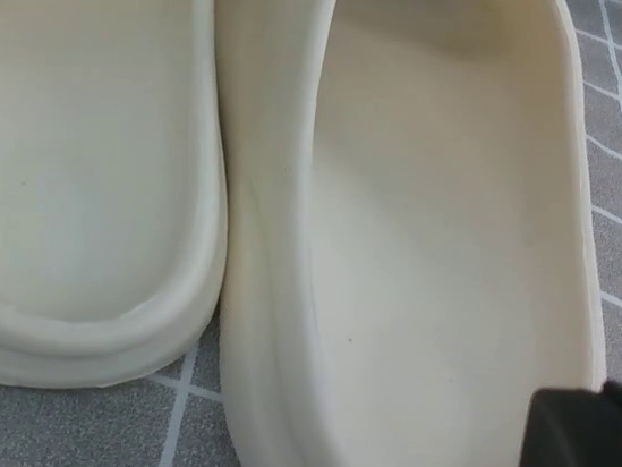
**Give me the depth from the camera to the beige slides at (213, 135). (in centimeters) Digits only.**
26.6

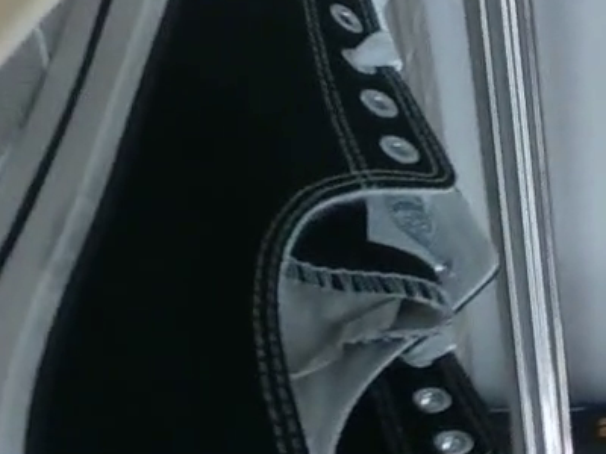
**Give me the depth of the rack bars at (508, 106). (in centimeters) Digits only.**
71.0

